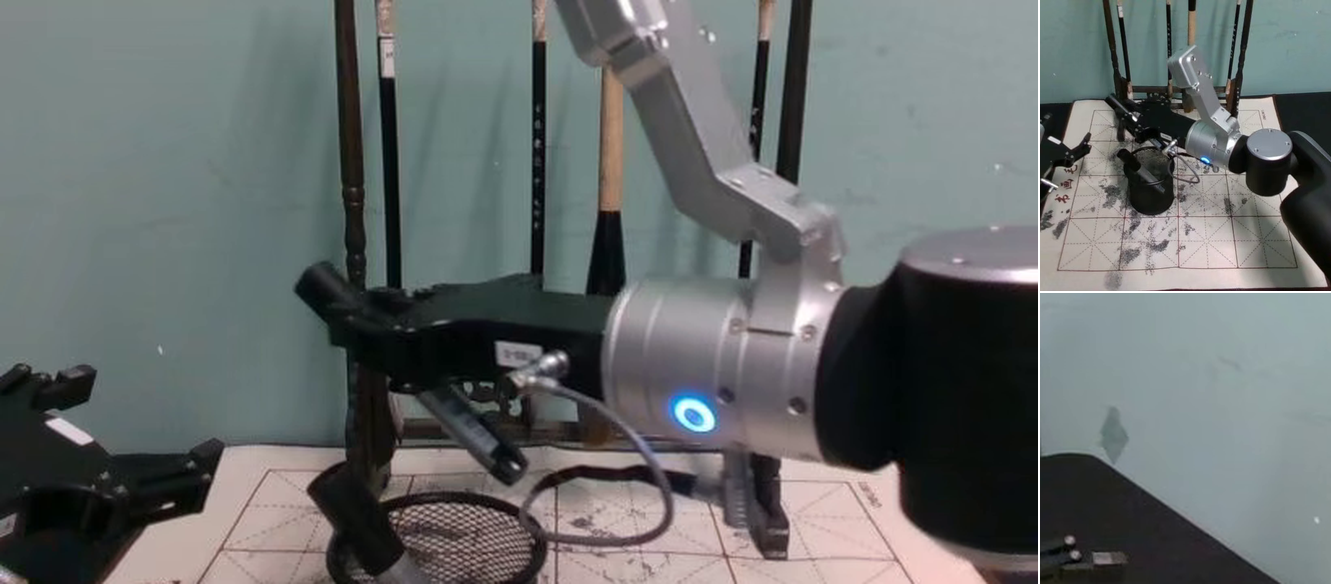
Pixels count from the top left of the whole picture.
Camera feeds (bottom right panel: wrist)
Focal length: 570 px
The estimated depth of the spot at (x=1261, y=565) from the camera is 53 cm.
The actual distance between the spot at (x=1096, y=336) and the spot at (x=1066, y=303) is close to 8 cm.
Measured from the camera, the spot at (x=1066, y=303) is 76 cm away.
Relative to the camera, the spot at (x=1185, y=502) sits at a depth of 62 cm.
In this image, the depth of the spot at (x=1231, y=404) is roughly 53 cm.
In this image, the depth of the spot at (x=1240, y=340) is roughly 51 cm.
